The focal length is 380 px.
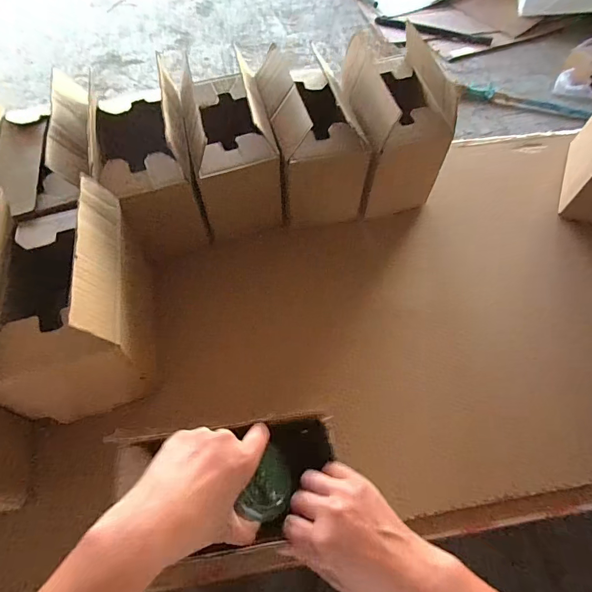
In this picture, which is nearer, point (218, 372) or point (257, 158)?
point (257, 158)

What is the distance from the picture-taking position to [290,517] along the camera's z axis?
1.013 feet

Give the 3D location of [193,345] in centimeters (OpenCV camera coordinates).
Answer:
(-19.4, 9.4, 71.8)

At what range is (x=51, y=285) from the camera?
17.79 inches

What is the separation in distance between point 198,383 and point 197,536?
1.568 feet

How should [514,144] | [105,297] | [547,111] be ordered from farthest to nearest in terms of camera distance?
[547,111], [514,144], [105,297]

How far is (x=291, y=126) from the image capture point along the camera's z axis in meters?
0.573

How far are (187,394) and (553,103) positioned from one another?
2.661 metres

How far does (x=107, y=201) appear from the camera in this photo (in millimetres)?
504

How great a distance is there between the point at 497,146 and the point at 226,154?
616 mm

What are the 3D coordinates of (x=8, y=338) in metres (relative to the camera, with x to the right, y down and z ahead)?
(-0.305, 0.046, 0.406)

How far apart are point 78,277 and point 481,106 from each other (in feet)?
8.538

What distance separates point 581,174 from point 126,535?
2.806 feet

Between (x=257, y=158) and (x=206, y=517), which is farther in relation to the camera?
(x=257, y=158)

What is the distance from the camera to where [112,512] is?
0.817ft

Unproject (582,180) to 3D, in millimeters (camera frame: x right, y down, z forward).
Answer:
(512, -207, 682)

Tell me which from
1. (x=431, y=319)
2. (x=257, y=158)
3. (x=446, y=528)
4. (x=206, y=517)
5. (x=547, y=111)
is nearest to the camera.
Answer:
(x=206, y=517)

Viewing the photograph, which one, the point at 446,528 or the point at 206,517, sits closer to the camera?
the point at 206,517

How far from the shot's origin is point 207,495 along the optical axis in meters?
0.262

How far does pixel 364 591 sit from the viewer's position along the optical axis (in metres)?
0.266

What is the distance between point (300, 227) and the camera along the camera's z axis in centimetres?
73.5

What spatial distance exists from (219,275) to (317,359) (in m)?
0.254

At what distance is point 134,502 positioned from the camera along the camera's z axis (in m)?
0.254
